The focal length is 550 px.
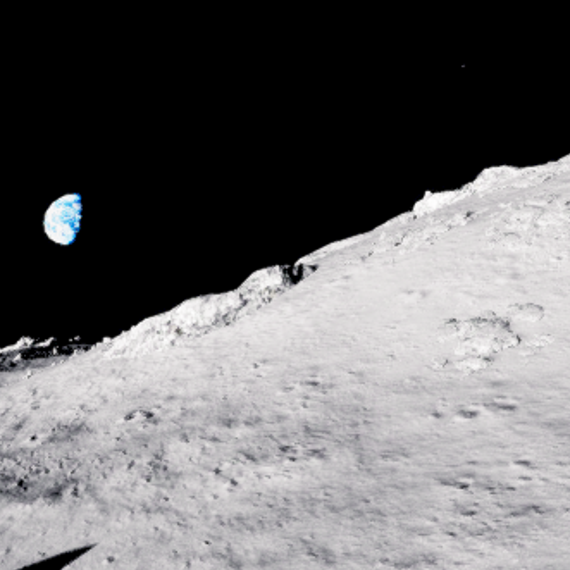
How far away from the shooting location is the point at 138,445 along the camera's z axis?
76.3ft

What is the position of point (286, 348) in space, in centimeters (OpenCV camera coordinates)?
(28, 300, 2916)

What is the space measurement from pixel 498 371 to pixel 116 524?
12.4 meters

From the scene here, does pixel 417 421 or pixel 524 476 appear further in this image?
pixel 417 421

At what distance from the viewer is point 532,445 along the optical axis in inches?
551

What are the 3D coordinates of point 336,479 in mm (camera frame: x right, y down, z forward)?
(1524, 5054, 15990)

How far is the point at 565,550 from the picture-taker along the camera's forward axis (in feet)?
33.0

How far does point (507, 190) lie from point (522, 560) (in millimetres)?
36359

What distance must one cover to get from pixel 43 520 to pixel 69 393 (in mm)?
19001

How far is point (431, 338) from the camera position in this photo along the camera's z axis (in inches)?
931

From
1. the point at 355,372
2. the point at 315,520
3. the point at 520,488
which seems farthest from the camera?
the point at 355,372

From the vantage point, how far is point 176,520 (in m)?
16.5

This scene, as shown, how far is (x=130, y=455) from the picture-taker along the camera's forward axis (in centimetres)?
2241

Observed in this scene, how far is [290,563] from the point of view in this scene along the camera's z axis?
12.9 m

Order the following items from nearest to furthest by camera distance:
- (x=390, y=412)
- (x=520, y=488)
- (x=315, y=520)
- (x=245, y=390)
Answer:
(x=520, y=488) → (x=315, y=520) → (x=390, y=412) → (x=245, y=390)

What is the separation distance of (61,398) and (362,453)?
24382 millimetres

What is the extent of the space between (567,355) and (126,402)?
20.8m

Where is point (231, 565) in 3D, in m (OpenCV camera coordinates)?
(-1.00, 5.90, 13.64)

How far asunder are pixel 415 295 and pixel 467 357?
8.12 metres

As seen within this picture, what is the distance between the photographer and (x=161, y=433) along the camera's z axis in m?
23.9

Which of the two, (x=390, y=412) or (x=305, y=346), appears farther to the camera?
(x=305, y=346)

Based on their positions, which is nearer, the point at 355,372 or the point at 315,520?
the point at 315,520

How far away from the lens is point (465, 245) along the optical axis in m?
32.4
